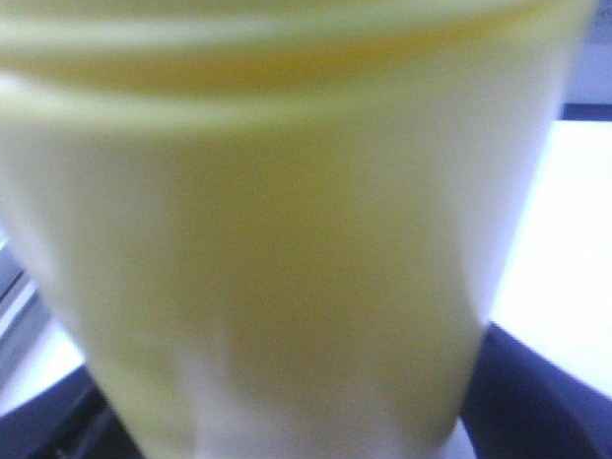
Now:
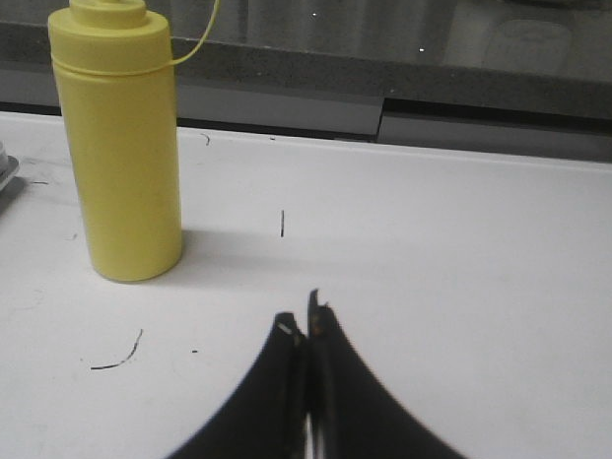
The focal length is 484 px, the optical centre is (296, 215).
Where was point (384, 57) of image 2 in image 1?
out of view
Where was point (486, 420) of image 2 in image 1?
out of view
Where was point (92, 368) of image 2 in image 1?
out of view
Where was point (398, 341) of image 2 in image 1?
out of view
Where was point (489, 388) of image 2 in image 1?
out of view
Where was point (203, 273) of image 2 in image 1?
out of view
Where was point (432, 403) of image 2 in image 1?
out of view
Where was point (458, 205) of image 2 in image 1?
out of view
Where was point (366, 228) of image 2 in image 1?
out of view
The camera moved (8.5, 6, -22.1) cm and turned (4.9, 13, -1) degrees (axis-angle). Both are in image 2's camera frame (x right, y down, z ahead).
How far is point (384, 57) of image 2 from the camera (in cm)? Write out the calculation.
Same point in image 1: out of view, so can't triangulate
Estimated depth ≈ 49.2 cm
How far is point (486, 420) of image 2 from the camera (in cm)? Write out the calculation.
Same point in image 1: out of view, so can't triangulate
Estimated depth ≈ 26.5 cm
